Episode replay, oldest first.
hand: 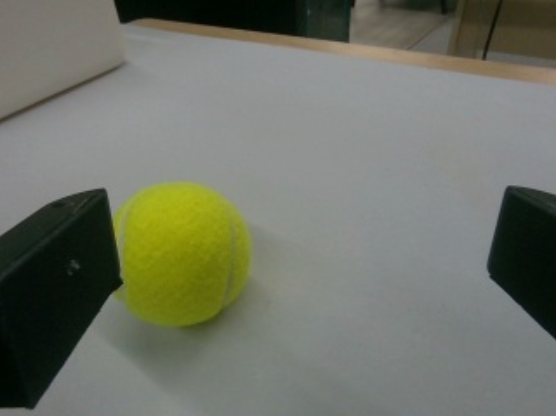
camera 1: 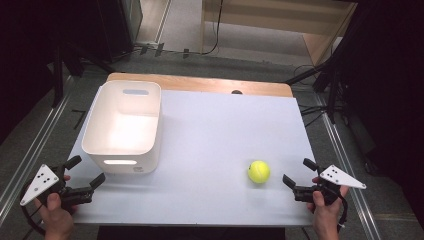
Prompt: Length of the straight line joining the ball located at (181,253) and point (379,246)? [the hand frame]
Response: 115 mm.

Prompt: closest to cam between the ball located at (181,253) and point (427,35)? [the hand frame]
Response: The ball located at (181,253).

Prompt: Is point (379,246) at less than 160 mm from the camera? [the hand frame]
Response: Nope.

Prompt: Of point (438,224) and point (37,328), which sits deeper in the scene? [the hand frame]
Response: Point (438,224).

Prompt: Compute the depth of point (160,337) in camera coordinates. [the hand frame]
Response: 181 mm.

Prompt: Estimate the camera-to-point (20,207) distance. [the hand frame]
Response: 269 mm.

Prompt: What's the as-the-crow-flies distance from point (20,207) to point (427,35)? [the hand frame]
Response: 2788 mm.

